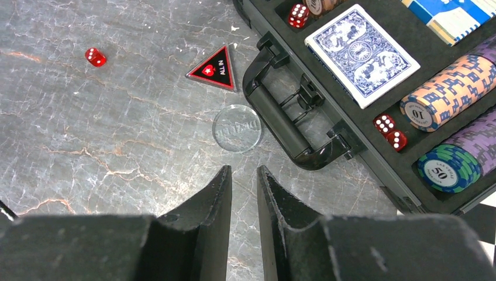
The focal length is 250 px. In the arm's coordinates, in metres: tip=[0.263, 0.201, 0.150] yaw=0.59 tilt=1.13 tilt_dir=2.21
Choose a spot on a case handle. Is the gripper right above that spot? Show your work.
Case handle: pixel (310, 159)
Spot straight below the gripper: (257, 185)
Gap right in the picture ≈ 0.056 m
Gap up in the picture ≈ 0.024 m
Picture right, in the arm's axes = (cos(yaw), sin(yaw)) = (cos(0.59), sin(0.59)) = (0.831, 0.556)
Picture up, in the arm's axes = (-sin(yaw), cos(yaw)) = (-0.556, 0.831)
Move = gap right * picture right + gap up * picture up = 0.056 * (0.831, 0.556) + 0.024 * (-0.556, 0.831) = (0.033, 0.051) m
Goal = tip + move = (0.263, 0.201) + (0.033, 0.051) = (0.296, 0.252) m
Distance to move = sqrt(0.033^2 + 0.051^2) = 0.061 m
Lined up (within 0.02 m)? 0.061 >= 0.02, so no
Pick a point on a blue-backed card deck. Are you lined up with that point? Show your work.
Blue-backed card deck: pixel (360, 54)
Spot straight below the gripper: (257, 185)
Gap right in the picture ≈ 0.103 m
Gap up in the picture ≈ 0.118 m
Picture right, in the arm's axes = (cos(yaw), sin(yaw)) = (cos(0.59), sin(0.59)) = (0.831, 0.556)
Picture up, in the arm's axes = (-sin(yaw), cos(yaw)) = (-0.556, 0.831)
Move = gap right * picture right + gap up * picture up = 0.103 * (0.831, 0.556) + 0.118 * (-0.556, 0.831) = (0.020, 0.155) m
Goal = tip + move = (0.263, 0.201) + (0.020, 0.155) = (0.283, 0.356) m
Distance to move = sqrt(0.020^2 + 0.155^2) = 0.156 m
Lined up (within 0.02 m)? 0.156 >= 0.02, so no
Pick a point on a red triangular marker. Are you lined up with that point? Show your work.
Red triangular marker: pixel (212, 71)
Spot straight below the gripper: (257, 185)
Gap right in the picture ≈ -0.054 m
Gap up in the picture ≈ 0.139 m
Picture right, in the arm's axes = (cos(yaw), sin(yaw)) = (cos(0.59), sin(0.59)) = (0.831, 0.556)
Picture up, in the arm's axes = (-sin(yaw), cos(yaw)) = (-0.556, 0.831)
Move = gap right * picture right + gap up * picture up = -0.054 * (0.831, 0.556) + 0.139 * (-0.556, 0.831) = (-0.122, 0.085) m
Goal = tip + move = (0.263, 0.201) + (-0.122, 0.085) = (0.141, 0.286) m
Distance to move = sqrt((-0.122)^2 + 0.085^2) = 0.149 m
Lined up (within 0.02 m)? 0.149 >= 0.02, so no
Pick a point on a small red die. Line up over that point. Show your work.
Small red die: pixel (95, 57)
Spot straight below the gripper: (257, 185)
Gap right in the picture ≈ -0.207 m
Gap up in the picture ≈ 0.164 m
Picture right, in the arm's axes = (cos(yaw), sin(yaw)) = (cos(0.59), sin(0.59)) = (0.831, 0.556)
Picture up, in the arm's axes = (-sin(yaw), cos(yaw)) = (-0.556, 0.831)
Move = gap right * picture right + gap up * picture up = -0.207 * (0.831, 0.556) + 0.164 * (-0.556, 0.831) = (-0.263, 0.021) m
Goal = tip + move = (0.263, 0.201) + (-0.263, 0.021) = (0.000, 0.222) m
Distance to move = sqrt((-0.263)^2 + 0.021^2) = 0.264 m
Lined up already (within 0.02 m)? 0.264 >= 0.02, so no
